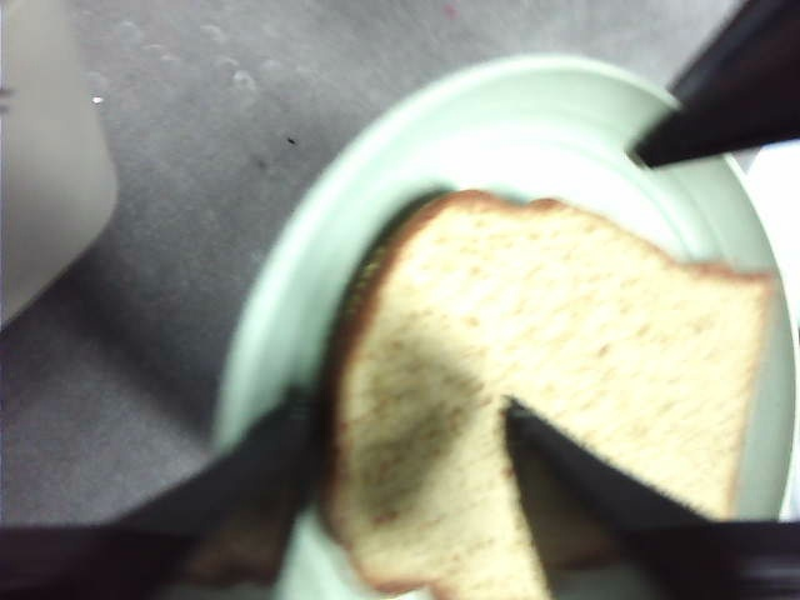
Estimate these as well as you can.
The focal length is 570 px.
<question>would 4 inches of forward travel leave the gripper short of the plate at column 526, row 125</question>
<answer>no</answer>
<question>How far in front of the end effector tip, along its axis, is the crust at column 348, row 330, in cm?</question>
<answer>0.6 centimetres</answer>
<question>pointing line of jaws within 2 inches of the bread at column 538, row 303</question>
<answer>yes</answer>
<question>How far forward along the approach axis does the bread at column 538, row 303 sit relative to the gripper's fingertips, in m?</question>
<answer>0.026 metres</answer>
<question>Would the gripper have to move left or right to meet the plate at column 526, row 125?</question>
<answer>right</answer>
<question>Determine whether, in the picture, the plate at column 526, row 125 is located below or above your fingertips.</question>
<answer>above</answer>
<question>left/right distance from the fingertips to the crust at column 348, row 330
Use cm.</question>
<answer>left 1.4 centimetres</answer>
